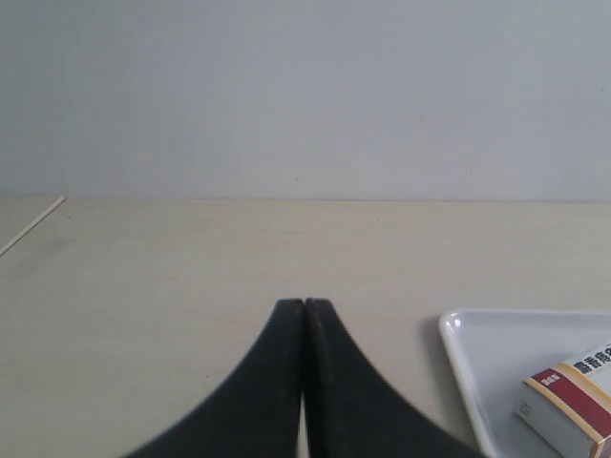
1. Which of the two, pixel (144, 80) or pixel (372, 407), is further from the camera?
pixel (144, 80)
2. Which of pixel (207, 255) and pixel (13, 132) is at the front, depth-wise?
pixel (207, 255)
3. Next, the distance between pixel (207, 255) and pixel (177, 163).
0.178 m
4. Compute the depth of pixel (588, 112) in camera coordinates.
0.640 m
